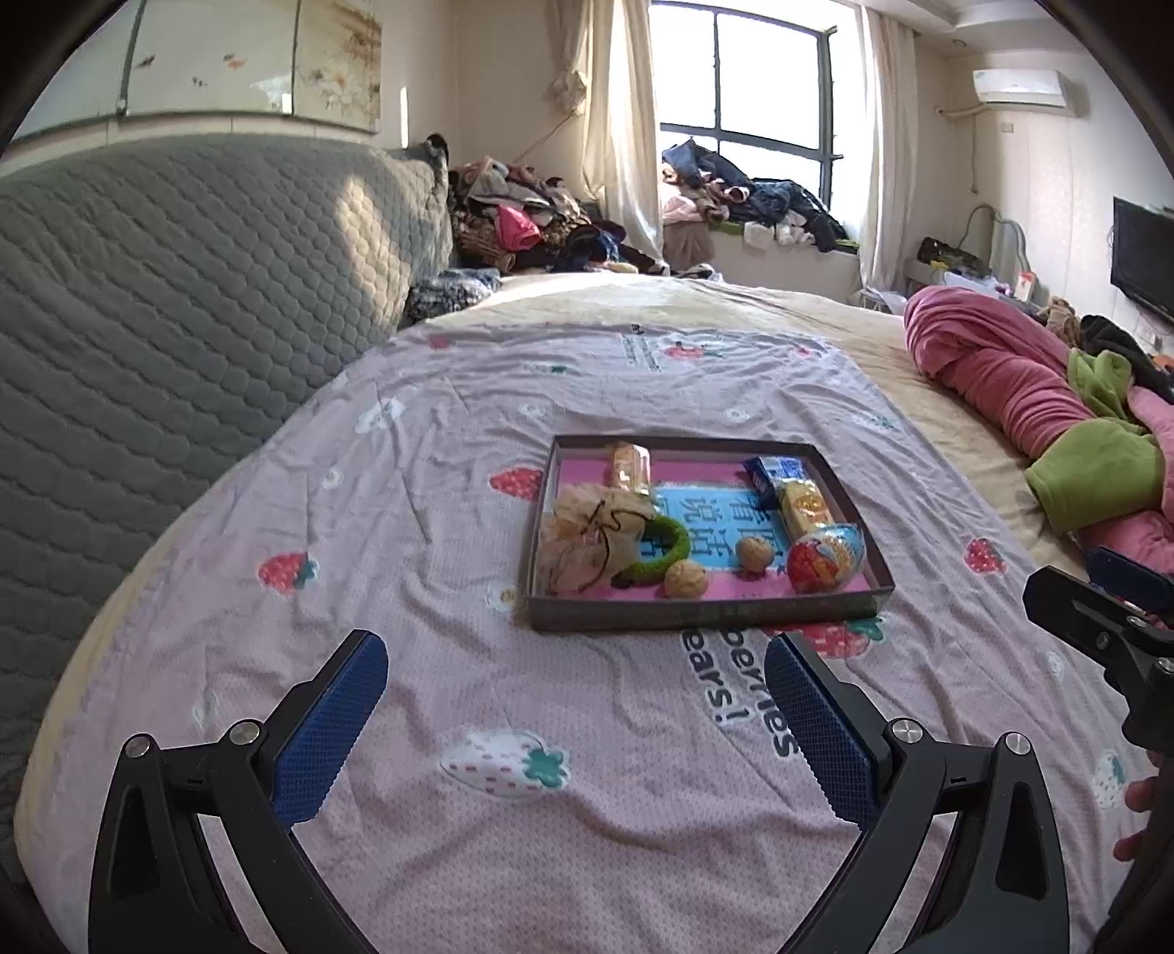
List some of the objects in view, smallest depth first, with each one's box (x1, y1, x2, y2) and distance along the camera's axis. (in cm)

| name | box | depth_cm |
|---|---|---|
| colorful round snack package | [786, 524, 865, 594] | 31.2 |
| walnut | [664, 560, 708, 599] | 33.2 |
| walnut | [736, 536, 776, 575] | 35.3 |
| yellow snack packet | [779, 480, 835, 542] | 38.6 |
| green hair tie | [613, 515, 690, 587] | 39.2 |
| blue snack packet | [743, 456, 807, 509] | 44.0 |
| clothes pile | [448, 156, 663, 275] | 151.9 |
| clothes pile | [661, 138, 856, 272] | 223.9 |

